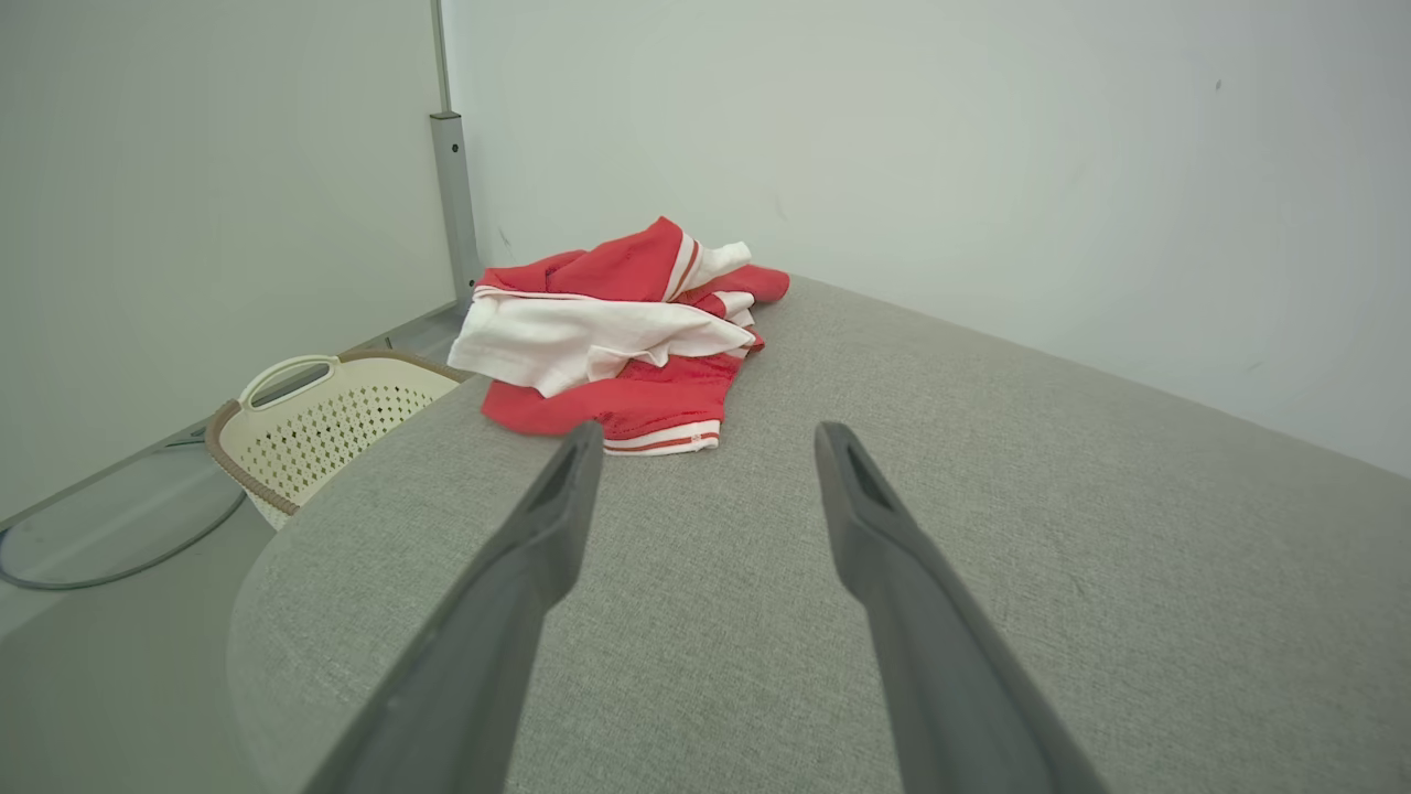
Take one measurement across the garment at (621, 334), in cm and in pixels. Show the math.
True size ≈ 15.4 cm
Edges: (476, 289), (738, 371)
Size in the image = √((738 − 476)² + (371 − 289)²) = 275 px
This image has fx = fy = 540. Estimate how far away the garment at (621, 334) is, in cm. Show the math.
Distance = focal length × true size ÷ size in the image = 540 × 15.4 ÷ 275 = 30.2 cm
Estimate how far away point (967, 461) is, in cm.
30.9
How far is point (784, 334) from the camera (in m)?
0.41
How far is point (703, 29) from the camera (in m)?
0.62
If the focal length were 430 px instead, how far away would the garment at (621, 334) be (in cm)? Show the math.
Distance = focal length × true size ÷ size in the image = 430 × 15.4 ÷ 275 = 24.1 cm
